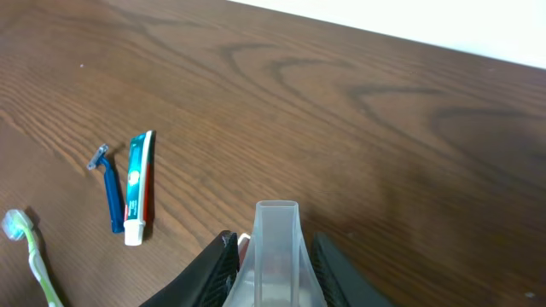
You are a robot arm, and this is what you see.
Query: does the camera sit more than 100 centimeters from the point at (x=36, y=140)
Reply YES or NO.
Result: NO.
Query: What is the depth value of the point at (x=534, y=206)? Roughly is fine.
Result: 25 centimeters.
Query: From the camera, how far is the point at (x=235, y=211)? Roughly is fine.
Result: 30 centimeters.
